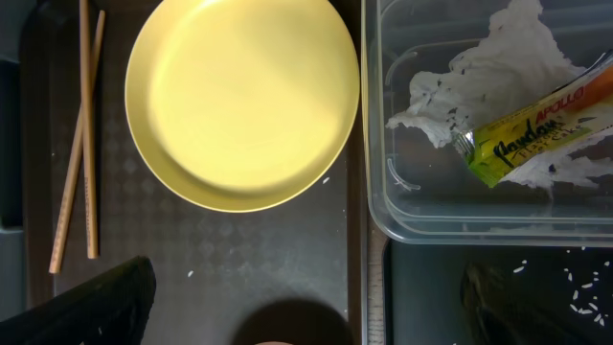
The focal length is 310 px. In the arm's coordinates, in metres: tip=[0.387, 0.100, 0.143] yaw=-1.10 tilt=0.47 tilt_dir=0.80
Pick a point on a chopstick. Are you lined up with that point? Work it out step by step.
Chopstick: pixel (78, 142)
Spot straight below the gripper: (336, 220)
Offset right in the image ≈ -0.228 m
Offset up in the image ≈ 0.062 m
Image right, in the arm's axes = (cos(yaw), sin(yaw)) = (cos(-1.10), sin(-1.10)) = (0.454, -0.891)
Image up, in the arm's axes = (-sin(yaw), cos(yaw)) = (0.891, 0.454)
Move = offset right · image right + offset up · image up = -0.228 · (0.454, -0.891) + 0.062 · (0.891, 0.454) = (-0.048, 0.231) m
New position = tip + move = (0.387, 0.100) + (-0.048, 0.231) = (0.339, 0.331) m
Length of the move = √((-0.048)² + 0.231²) = 0.236 m
Lined up (within 0.02 m)? 0.236 ≥ 0.02, so no
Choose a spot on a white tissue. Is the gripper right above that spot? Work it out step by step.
White tissue: pixel (510, 71)
Spot straight below the gripper: (336, 220)
Offset right in the image ≈ 0.115 m
Offset up in the image ≈ 0.103 m
Image right, in the arm's axes = (cos(yaw), sin(yaw)) = (cos(-1.10), sin(-1.10)) = (0.454, -0.891)
Image up, in the arm's axes = (-sin(yaw), cos(yaw)) = (0.891, 0.454)
Move = offset right · image right + offset up · image up = 0.115 · (0.454, -0.891) + 0.103 · (0.891, 0.454) = (0.144, -0.056) m
New position = tip + move = (0.387, 0.100) + (0.144, -0.056) = (0.531, 0.044) m
Length of the move = √(0.144² + (-0.056)²) = 0.155 m
Lined up (within 0.02 m)? 0.155 ≥ 0.02, so no
